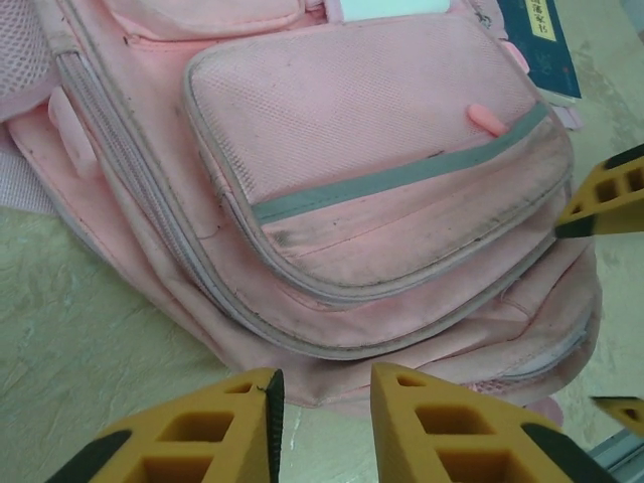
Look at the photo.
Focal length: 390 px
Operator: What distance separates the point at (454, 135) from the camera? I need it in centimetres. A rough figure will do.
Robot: Around 22 cm
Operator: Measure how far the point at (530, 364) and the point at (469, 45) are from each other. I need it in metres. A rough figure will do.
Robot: Around 0.20 m
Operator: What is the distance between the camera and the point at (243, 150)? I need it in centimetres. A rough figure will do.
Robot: Around 18 cm
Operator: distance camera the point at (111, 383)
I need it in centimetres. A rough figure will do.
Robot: Around 17 cm
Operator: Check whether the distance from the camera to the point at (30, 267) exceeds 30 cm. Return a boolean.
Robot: False
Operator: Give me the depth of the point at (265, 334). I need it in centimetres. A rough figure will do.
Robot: Around 16 cm
